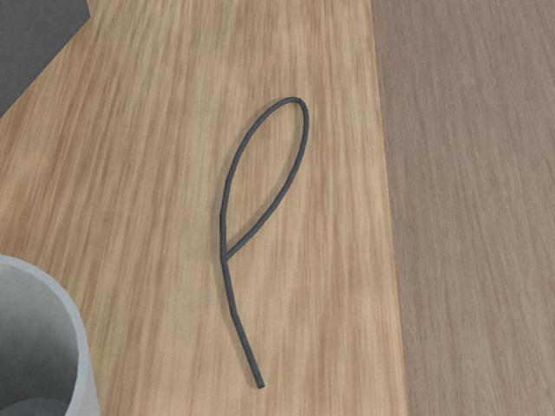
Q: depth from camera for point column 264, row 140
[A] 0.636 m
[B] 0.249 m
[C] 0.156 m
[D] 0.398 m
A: [D]
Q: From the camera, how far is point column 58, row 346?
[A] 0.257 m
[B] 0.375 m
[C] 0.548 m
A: [A]
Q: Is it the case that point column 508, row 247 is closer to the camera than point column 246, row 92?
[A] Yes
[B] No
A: [B]
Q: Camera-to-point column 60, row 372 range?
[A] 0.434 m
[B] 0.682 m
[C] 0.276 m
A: [C]
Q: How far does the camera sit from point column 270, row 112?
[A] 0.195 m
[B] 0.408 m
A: [B]
